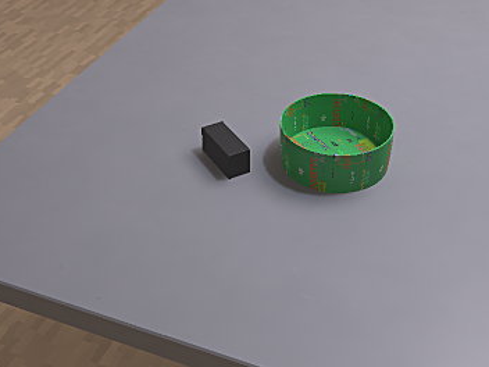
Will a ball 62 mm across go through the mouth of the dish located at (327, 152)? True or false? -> true
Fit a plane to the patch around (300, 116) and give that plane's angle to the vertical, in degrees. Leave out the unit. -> 2
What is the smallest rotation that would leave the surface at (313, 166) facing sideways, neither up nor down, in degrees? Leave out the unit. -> 2
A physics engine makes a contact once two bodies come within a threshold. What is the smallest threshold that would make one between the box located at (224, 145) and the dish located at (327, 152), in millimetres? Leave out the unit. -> 36
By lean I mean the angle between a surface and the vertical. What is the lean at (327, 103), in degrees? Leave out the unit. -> 1
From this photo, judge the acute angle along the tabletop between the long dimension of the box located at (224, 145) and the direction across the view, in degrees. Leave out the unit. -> 61
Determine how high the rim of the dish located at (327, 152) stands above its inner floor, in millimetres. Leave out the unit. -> 45
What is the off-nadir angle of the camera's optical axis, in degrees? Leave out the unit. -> 52
